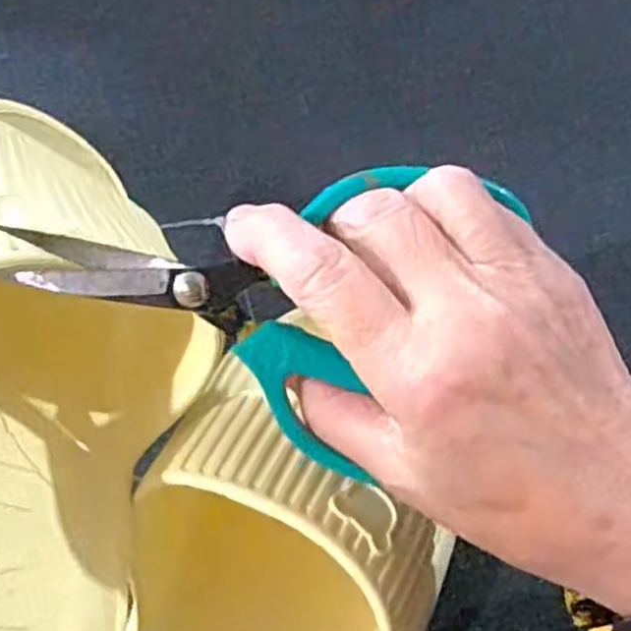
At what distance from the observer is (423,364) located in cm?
19.0

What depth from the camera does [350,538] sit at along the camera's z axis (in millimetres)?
240

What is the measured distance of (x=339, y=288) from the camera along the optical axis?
0.196 m

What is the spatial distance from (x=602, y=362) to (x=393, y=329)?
0.211ft

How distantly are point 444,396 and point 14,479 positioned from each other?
5.06 inches

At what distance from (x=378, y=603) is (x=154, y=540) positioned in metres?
0.088

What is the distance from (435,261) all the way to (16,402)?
0.462ft

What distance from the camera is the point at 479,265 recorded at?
20.8 cm

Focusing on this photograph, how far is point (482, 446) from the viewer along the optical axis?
193mm

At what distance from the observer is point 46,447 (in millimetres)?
251

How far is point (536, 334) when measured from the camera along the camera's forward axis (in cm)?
20.0

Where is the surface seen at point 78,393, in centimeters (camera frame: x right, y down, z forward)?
(-7.8, 2.6, 27.2)

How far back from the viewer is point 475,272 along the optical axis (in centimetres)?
20.6

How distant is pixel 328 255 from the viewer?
0.654 ft

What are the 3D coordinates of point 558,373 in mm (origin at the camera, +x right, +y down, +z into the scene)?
(65, 15, 201)

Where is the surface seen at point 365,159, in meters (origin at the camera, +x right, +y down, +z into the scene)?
(0.041, -0.123, 0.607)
